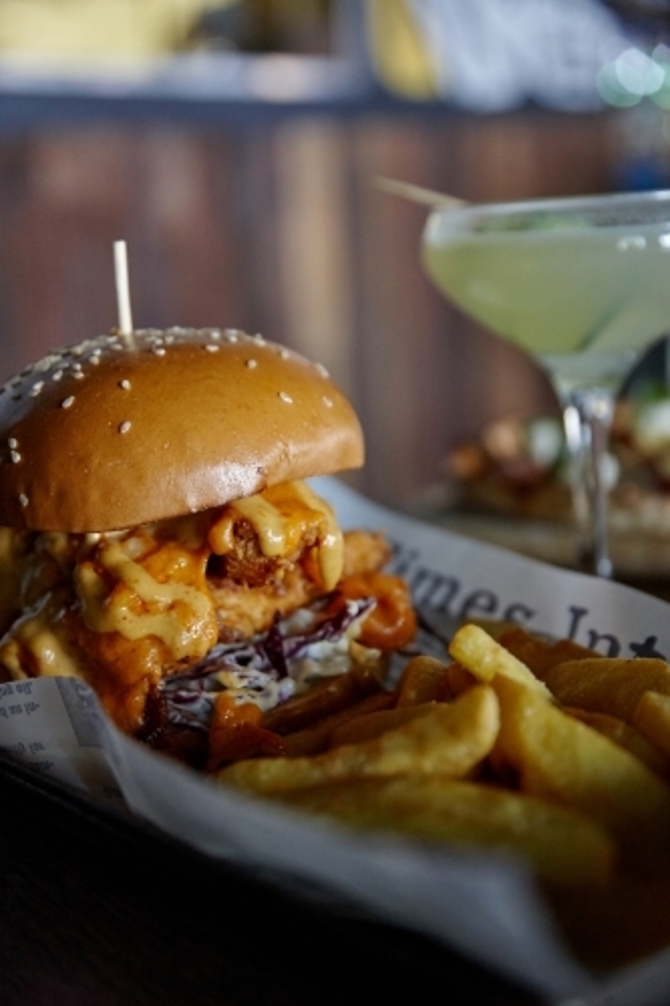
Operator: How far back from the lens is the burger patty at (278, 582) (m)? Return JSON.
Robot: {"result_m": 0.530}
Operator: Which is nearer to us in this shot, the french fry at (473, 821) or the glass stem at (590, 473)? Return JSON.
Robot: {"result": "french fry"}
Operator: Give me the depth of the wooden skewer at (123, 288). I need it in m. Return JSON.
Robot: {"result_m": 0.532}
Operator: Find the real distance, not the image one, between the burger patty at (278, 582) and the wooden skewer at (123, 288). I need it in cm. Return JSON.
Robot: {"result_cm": 10.0}
